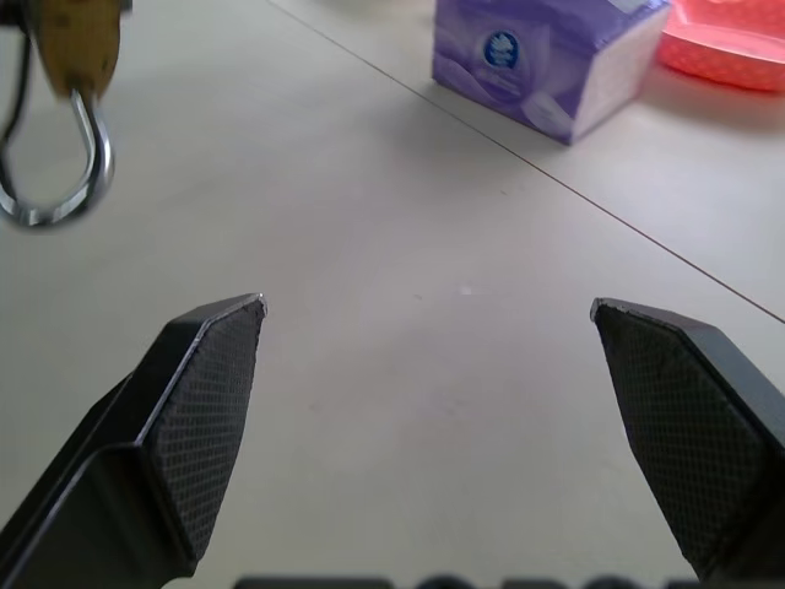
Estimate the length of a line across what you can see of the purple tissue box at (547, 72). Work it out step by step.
Physical size ≈ 14.2 cm
Endpoints: (432, 72), (645, 72)
Size in the image = 645 − 432 = 213 px
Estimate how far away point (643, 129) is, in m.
0.314
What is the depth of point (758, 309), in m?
0.221
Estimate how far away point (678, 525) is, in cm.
7.1
